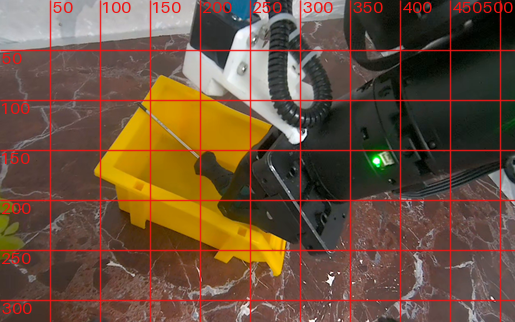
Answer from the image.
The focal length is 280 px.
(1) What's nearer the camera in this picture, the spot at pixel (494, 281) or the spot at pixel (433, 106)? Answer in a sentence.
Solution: The spot at pixel (433, 106) is nearer.
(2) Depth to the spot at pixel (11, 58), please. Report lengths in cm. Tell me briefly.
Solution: 31.5 cm or so.
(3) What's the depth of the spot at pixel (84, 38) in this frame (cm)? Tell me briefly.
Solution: Roughly 38.5 cm.
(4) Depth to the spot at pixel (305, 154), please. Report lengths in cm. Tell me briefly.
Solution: 16.5 cm, roughly.
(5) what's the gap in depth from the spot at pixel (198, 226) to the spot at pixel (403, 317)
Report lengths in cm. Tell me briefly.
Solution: Just about 8.1 cm.
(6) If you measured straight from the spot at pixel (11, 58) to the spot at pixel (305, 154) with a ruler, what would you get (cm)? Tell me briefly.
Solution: Approximately 37.0 cm.
